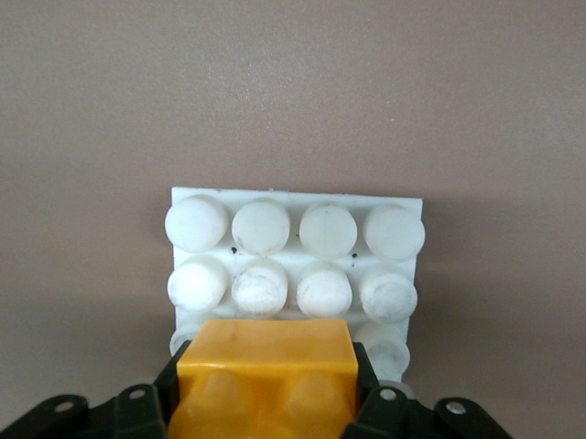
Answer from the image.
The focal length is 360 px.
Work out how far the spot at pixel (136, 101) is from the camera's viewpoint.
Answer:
Around 17.6 cm.
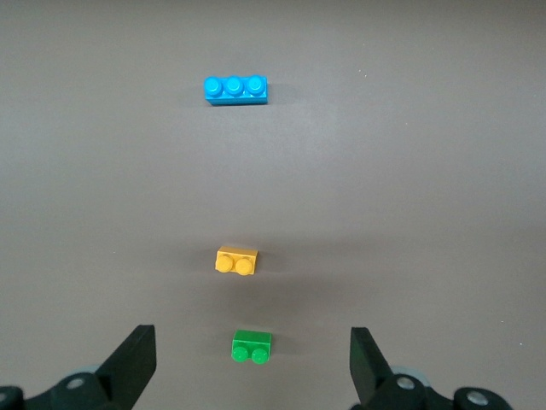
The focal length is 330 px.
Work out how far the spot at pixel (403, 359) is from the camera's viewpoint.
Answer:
Around 58.1 cm.
